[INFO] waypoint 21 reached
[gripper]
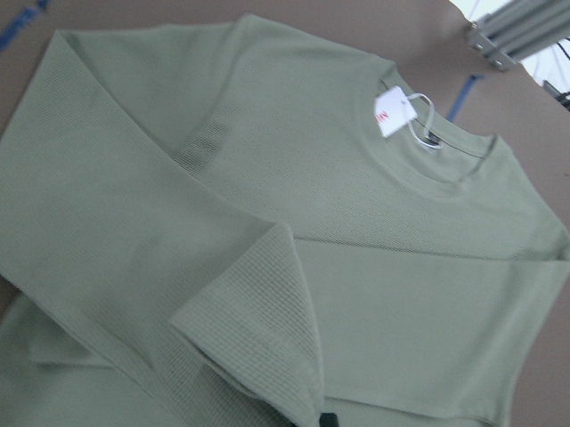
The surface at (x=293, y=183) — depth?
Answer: Approx. 392 mm.
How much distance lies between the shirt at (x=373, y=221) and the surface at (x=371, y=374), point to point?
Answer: Approx. 146 mm.
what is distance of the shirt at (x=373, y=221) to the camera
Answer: Approx. 411 mm.
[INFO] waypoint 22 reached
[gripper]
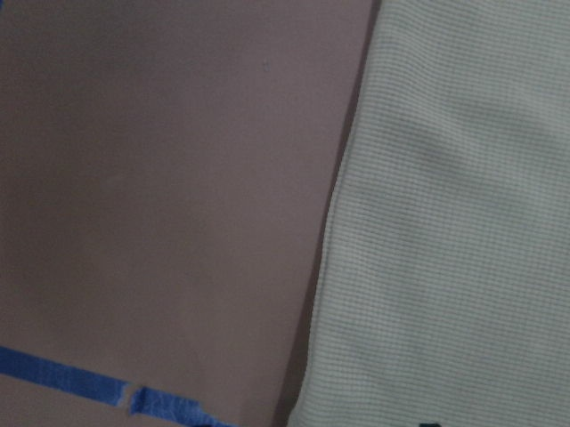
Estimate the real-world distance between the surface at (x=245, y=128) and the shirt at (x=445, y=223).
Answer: Approx. 85 mm.
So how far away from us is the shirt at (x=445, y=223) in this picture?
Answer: Approx. 158 mm.
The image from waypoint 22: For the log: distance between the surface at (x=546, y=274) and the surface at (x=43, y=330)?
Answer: Approx. 192 mm.
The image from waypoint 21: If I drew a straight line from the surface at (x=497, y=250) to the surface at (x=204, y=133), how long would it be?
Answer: Approx. 332 mm.
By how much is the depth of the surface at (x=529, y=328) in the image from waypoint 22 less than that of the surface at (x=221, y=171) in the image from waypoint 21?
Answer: 217 mm.
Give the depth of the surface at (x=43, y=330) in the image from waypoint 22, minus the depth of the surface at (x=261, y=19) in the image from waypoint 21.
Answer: -246 mm.
